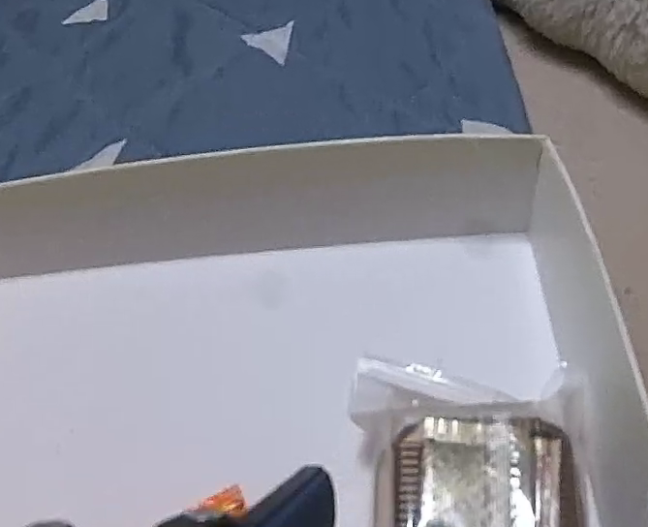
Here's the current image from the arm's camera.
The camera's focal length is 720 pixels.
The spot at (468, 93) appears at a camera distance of 377 millimeters.
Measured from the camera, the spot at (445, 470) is 197 millimeters away.
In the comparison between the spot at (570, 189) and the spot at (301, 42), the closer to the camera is the spot at (570, 189).
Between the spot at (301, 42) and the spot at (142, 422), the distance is 253 millimeters.
